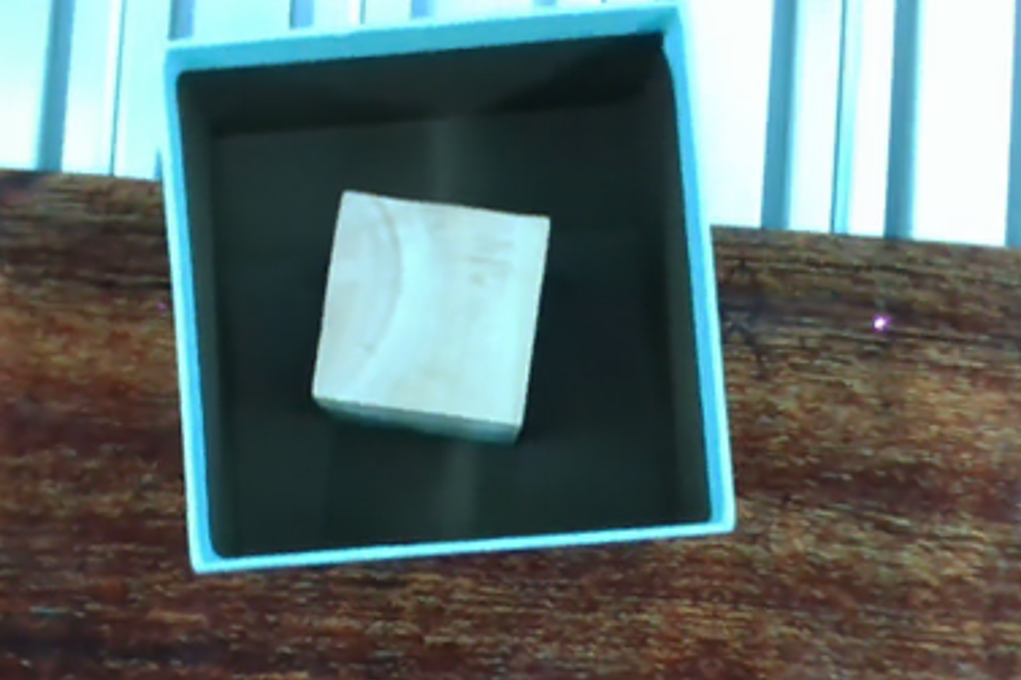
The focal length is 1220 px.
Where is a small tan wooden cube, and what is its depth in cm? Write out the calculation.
Location: (434, 264)
Endpoints: (326, 303), (533, 331)
Size in pixels = sqrt((533 - 326)^2 + (331 - 303)^2) = 209 px
True size: about 5.8 cm
Distance = focal length * true size / size in pixels = 1220 * 5.8 / 209 = 33.9 cm
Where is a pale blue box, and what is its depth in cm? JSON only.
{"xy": [518, 115], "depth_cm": 40.3}
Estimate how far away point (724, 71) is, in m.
0.408
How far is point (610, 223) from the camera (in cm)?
40.2
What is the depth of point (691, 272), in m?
0.347
